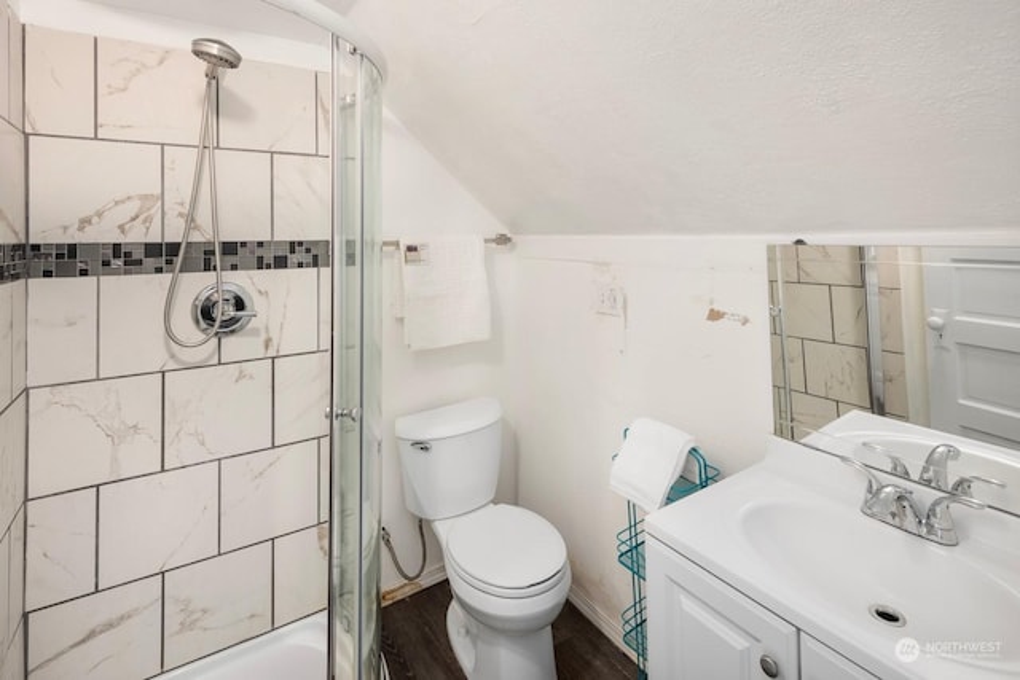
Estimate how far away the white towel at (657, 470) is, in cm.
134.5
